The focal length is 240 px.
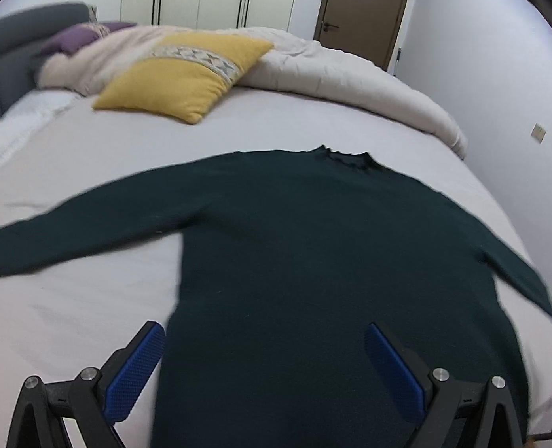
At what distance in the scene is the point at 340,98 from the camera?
701mm

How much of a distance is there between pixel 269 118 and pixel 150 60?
0.39 m

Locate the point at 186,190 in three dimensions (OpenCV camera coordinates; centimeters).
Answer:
(-11.8, -4.6, 30.1)

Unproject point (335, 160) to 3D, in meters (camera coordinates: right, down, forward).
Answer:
(0.108, -0.115, 0.415)

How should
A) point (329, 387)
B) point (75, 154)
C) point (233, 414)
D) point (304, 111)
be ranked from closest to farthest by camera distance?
point (233, 414) → point (329, 387) → point (75, 154) → point (304, 111)

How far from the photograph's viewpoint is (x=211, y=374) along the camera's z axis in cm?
14.9

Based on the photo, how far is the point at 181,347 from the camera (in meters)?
0.16

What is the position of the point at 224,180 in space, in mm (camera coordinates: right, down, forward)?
(-71, -61, 325)

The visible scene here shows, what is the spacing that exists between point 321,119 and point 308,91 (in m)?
0.20

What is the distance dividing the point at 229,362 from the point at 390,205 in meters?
0.32

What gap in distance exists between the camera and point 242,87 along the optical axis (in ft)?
2.33

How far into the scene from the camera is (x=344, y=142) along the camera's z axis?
1.639 ft

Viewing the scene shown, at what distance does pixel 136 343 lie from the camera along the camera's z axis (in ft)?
0.26

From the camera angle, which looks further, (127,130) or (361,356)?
(127,130)

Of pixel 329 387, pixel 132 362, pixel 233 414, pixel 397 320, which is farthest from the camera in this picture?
pixel 397 320

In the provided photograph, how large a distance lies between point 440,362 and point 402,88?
0.88 meters

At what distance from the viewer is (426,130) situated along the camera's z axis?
71.8 cm

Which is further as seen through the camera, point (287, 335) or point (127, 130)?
point (127, 130)

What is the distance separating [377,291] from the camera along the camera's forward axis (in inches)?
9.08

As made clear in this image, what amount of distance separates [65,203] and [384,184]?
0.52 metres

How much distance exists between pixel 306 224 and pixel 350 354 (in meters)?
0.16

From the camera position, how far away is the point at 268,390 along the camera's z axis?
0.476 feet

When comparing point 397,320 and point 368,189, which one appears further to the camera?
point 368,189
